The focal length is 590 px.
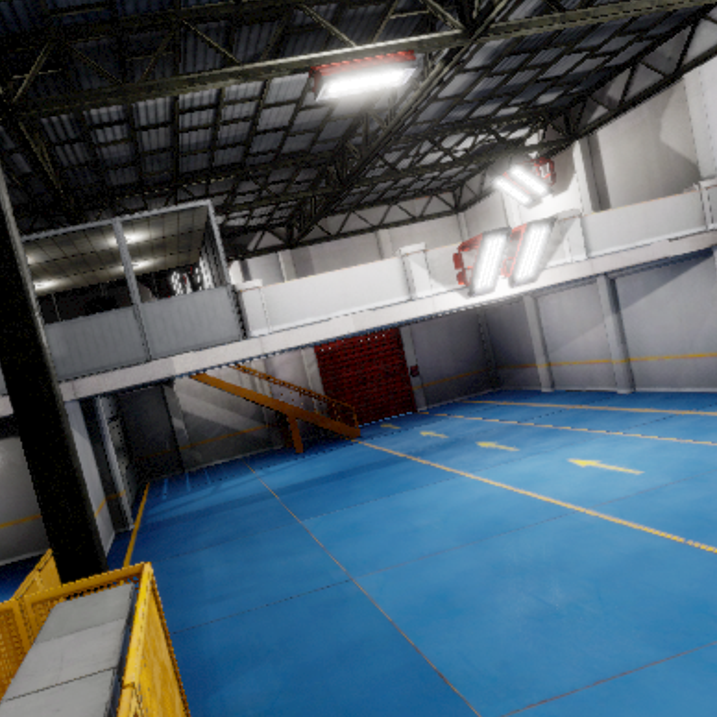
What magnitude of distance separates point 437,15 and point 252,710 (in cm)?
1160

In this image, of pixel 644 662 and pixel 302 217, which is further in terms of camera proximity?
pixel 302 217

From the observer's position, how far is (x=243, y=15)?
9753 millimetres

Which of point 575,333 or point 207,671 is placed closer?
point 207,671

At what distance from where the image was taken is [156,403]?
2325 centimetres

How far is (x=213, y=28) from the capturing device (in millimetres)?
10135

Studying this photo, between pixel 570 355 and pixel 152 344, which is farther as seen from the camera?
pixel 570 355

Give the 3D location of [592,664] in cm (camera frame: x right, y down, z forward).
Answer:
(223, 301, 592)

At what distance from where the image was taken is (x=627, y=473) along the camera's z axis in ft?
38.8

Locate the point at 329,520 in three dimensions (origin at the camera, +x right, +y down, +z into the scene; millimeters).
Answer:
(-663, 3517, 12513)

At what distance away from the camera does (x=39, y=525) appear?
1447 cm

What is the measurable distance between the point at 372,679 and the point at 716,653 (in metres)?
3.23

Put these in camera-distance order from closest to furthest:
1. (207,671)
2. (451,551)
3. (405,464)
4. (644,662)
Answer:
1. (644,662)
2. (207,671)
3. (451,551)
4. (405,464)

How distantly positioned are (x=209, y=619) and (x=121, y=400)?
16.4 m

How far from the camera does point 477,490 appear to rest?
12.6 metres

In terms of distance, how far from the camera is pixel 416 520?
37.4ft

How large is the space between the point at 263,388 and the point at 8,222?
19.1 m

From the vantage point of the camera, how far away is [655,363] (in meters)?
19.3

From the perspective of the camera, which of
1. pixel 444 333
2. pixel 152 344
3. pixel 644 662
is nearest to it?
pixel 644 662

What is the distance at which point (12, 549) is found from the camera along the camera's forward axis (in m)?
14.2

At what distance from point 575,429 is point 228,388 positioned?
38.1 feet

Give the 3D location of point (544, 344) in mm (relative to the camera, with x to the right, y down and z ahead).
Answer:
(6838, -375, 24035)

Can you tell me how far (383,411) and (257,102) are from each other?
15.5m
